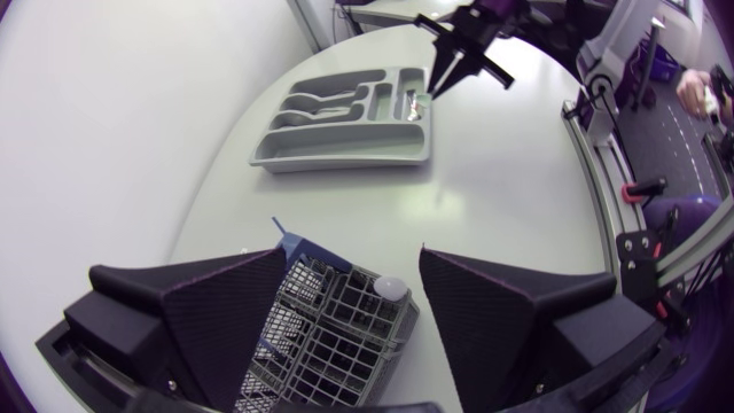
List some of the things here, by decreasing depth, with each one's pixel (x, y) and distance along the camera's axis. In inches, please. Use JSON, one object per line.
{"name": "gray cutlery tray", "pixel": [361, 118], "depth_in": 18.8}
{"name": "gray dishwasher cutlery basket", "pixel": [327, 339], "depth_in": 8.4}

